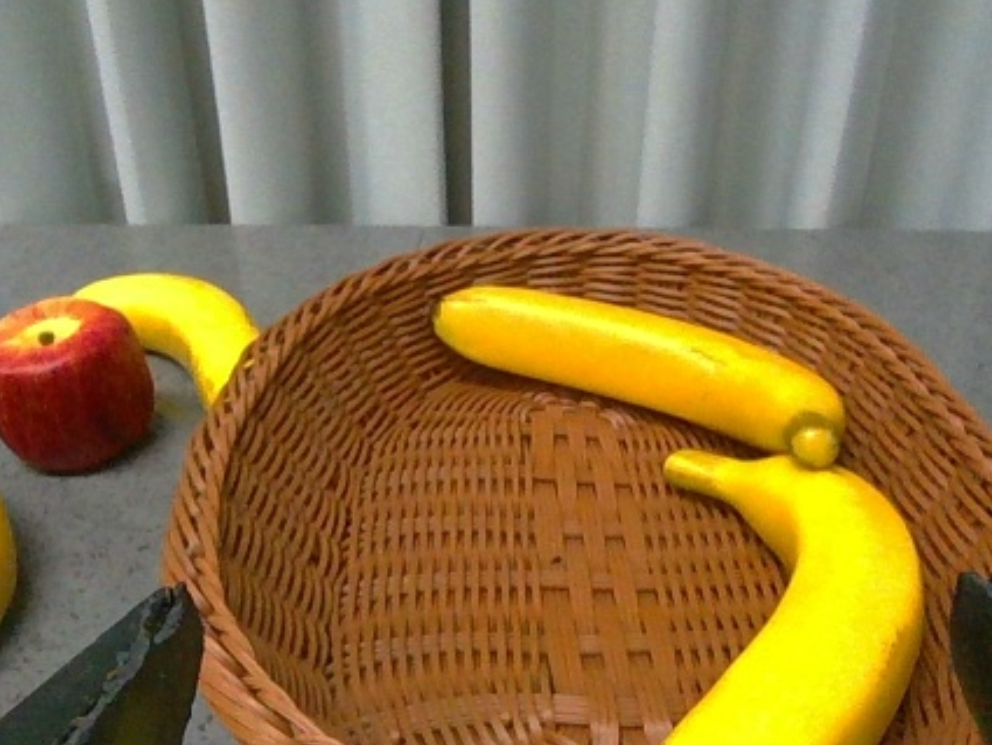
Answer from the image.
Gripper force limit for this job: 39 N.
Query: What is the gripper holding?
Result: The gripper doesn't appear to be holding anything.
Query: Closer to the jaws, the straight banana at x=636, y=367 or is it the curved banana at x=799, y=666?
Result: curved banana
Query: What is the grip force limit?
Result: 39 N
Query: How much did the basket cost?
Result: Can't tell from the photo.
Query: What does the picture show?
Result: A brown wicker basket with two yellow bananas in it sits on a grey surface, with a red apple and another banana to its left and a pale curtain behind.
